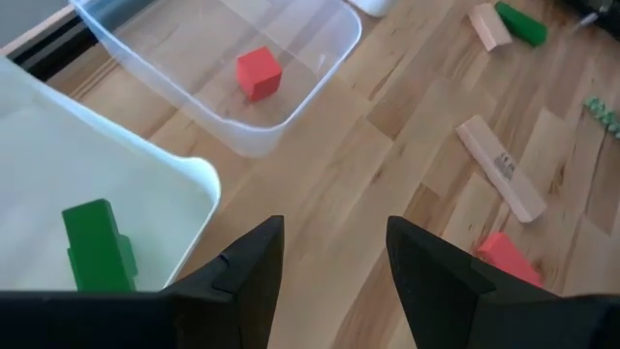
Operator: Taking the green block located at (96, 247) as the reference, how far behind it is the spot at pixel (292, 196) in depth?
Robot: 8.3 cm
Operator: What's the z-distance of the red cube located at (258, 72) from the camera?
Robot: 27.4 cm
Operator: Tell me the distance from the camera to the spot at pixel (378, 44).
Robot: 35.5 cm
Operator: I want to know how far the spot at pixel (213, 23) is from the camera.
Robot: 31.2 cm
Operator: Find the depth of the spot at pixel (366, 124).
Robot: 32.1 cm
